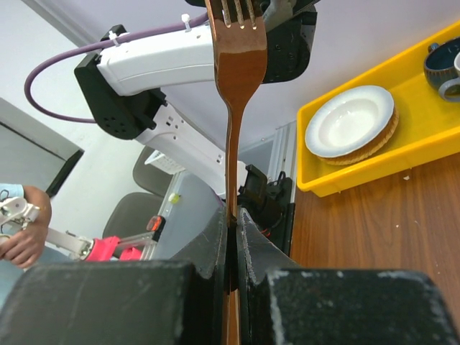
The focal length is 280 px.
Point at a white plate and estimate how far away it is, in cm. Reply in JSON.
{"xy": [353, 118], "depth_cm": 58.7}
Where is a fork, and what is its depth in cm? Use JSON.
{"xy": [237, 21], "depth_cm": 9.7}
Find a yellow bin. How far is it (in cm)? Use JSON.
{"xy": [430, 122], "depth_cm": 49.0}
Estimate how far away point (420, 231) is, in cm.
40.7
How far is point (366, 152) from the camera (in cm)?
50.9
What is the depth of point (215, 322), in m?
0.061
